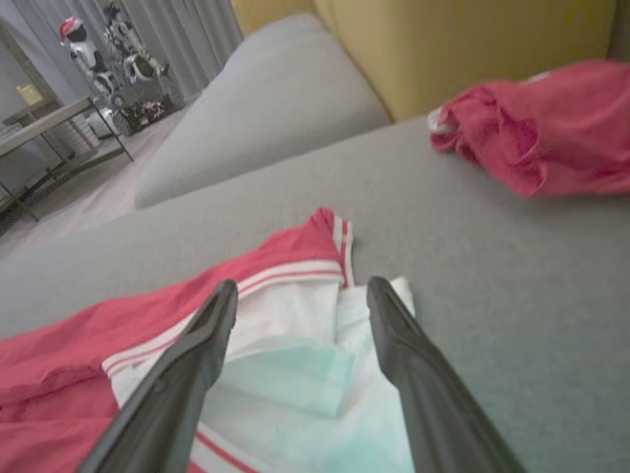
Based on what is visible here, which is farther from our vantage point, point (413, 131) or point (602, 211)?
point (413, 131)

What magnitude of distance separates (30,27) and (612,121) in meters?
4.511

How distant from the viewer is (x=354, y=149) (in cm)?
38.0

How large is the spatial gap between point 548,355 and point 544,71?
51.1 centimetres

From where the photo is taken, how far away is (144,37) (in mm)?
3247

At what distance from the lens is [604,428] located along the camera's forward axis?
0.128 meters

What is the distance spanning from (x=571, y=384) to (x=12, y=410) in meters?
0.347

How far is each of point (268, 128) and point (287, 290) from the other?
1.655 ft

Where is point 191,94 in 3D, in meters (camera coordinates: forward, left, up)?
(3.581, 1.350, 1.555)

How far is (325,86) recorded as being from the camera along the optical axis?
71.7 centimetres

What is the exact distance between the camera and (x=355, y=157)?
0.359 meters

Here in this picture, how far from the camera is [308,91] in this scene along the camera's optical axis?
0.715m

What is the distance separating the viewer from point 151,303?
22.3 centimetres

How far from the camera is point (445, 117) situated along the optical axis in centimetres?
25.3

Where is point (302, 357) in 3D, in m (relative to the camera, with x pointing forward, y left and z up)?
(0.165, 0.007, -0.063)

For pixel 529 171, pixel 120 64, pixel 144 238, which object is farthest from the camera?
pixel 120 64

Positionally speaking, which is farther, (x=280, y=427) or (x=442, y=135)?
(x=442, y=135)

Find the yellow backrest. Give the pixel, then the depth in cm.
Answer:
(466, 39), 47.9 cm
